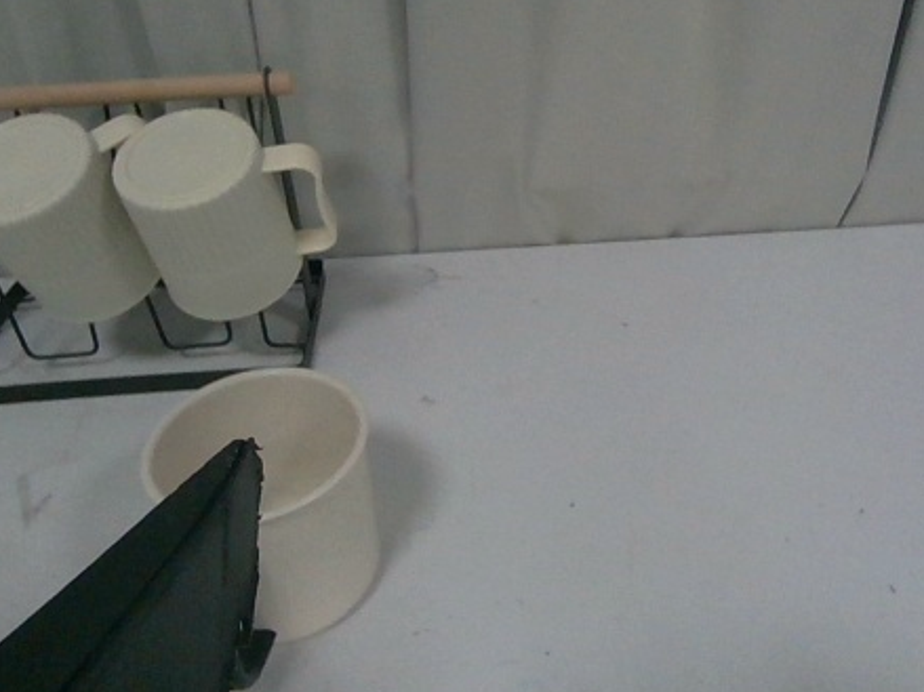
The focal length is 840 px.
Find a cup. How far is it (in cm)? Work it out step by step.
Position in the image: (304, 423)
Opposite edges: (204, 388), (368, 586)
Size in pixels = sqrt((368 - 204)^2 + (586 - 388)^2) = 257 px
True size: about 11.6 cm
Depth = focal length * true size / size in pixels = 840 * 11.6 / 257 = 37.9 cm
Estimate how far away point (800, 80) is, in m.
0.574
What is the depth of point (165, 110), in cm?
49.8
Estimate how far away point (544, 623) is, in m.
0.370
